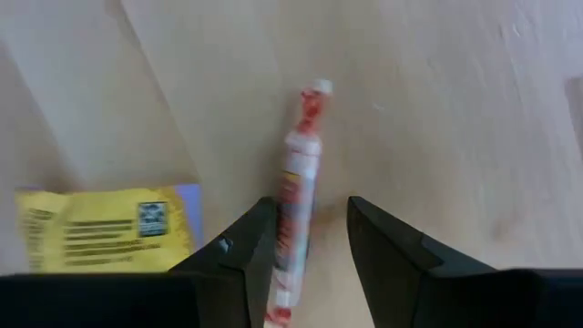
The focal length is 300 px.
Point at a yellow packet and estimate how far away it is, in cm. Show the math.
Location: (104, 239)
Edges: (25, 234), (189, 228)
Apparent span = √((189 - 25)² + (234 - 228)²) = 164 px
True span ≈ 5.8 cm
Depth = focal length · true span / apparent span = 300 · 5.8 / 164 = 10.6 cm
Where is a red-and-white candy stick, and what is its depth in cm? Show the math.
Location: (296, 182)
Edges: (277, 200), (313, 205)
Apparent span = √((313 - 277)² + (205 - 200)²) = 36 px
True span ≈ 1.3 cm
Depth = focal length · true span / apparent span = 300 · 1.3 / 36 = 10.8 cm
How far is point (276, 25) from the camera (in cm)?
10.2
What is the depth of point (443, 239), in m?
0.112
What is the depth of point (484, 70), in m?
0.101
